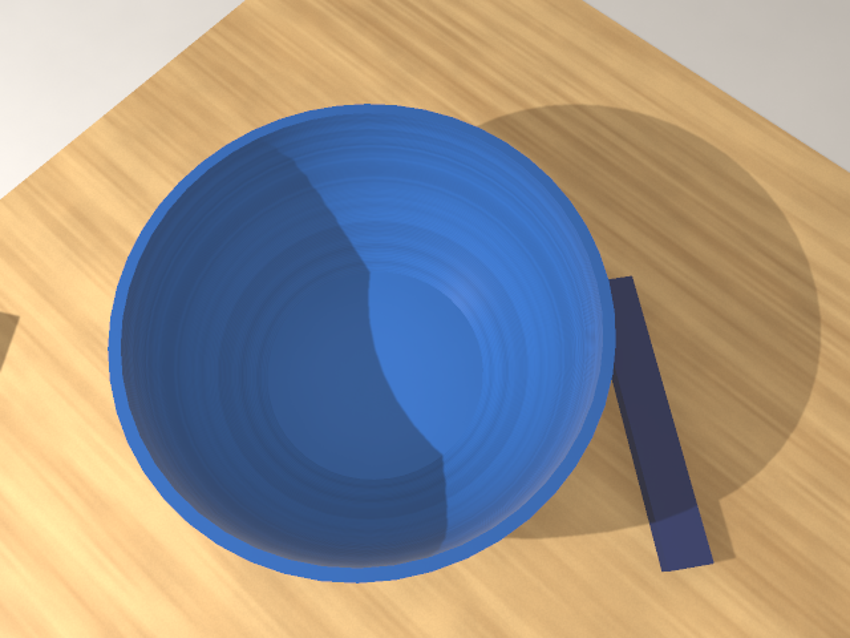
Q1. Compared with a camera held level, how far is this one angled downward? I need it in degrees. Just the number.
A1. 70

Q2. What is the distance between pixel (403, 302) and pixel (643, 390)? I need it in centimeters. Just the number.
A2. 11.0

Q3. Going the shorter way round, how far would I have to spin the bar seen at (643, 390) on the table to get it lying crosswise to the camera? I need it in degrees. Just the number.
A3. 81

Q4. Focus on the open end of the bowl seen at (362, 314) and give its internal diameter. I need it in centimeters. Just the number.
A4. 16.3

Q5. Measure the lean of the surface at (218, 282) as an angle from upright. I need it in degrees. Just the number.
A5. 33

